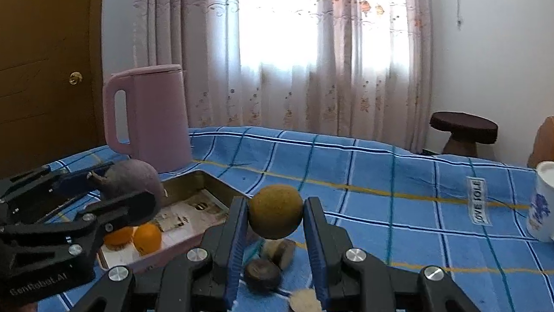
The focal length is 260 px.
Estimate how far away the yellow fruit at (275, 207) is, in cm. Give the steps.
True size ≈ 2.6 cm
Edge pixels: (275, 184), (275, 239)
Size in the image = 239 − 184 = 55 px
Depth = focal length × true size / size in the image = 260 × 2.6 / 55 = 12.3 cm
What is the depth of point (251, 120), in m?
1.331
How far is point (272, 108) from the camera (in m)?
1.395
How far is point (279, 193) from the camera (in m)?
0.119
